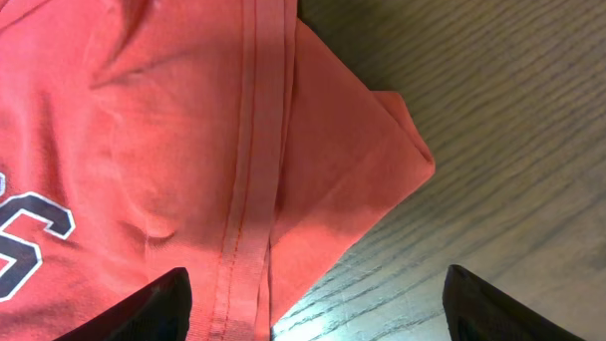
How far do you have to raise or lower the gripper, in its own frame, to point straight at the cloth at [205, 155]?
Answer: 0.6 inches up.
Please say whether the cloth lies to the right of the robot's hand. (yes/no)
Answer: No.
